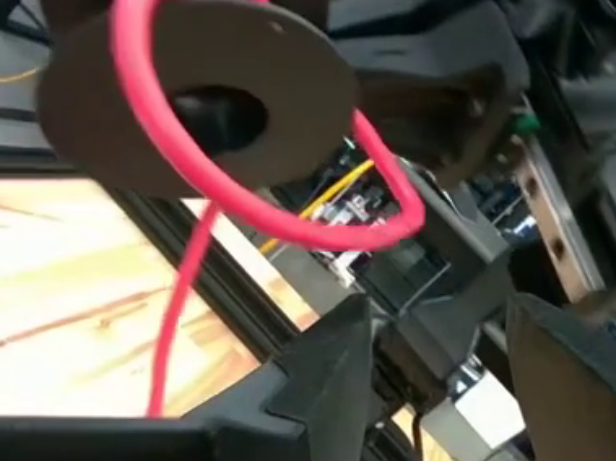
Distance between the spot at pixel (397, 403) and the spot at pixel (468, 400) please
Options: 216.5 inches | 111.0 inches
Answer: 111.0 inches
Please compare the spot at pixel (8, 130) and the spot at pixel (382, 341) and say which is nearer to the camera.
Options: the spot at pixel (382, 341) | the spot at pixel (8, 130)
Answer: the spot at pixel (382, 341)
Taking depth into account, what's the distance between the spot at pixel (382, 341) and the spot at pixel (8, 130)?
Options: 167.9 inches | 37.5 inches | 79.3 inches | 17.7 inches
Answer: 79.3 inches
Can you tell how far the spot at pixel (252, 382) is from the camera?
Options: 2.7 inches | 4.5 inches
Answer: 2.7 inches
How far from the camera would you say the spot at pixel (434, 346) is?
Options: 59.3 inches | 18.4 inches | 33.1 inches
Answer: 18.4 inches
